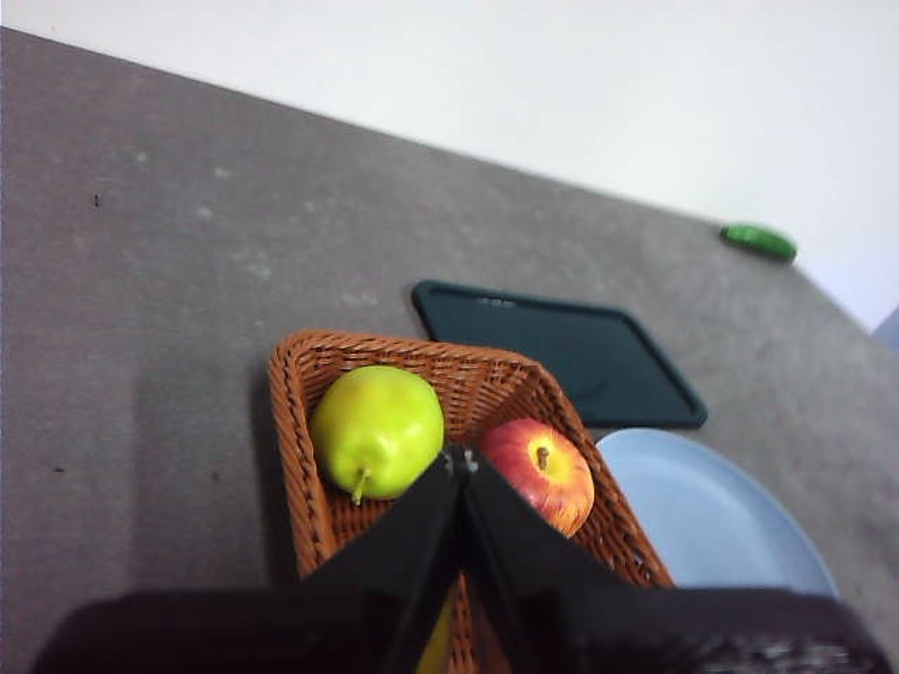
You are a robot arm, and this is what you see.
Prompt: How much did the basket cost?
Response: Can't tell from the photo.

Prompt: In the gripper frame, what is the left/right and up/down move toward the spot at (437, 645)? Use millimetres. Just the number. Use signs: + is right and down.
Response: (-3, +8)

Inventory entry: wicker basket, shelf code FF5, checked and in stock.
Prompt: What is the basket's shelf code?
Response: The basket's shelf code is FF5.

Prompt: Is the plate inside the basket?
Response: No, the plate is outside the basket.

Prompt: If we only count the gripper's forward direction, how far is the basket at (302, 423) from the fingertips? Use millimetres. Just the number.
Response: 164

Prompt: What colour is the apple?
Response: The apple is red with some yellow.

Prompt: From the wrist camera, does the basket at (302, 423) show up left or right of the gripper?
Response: left

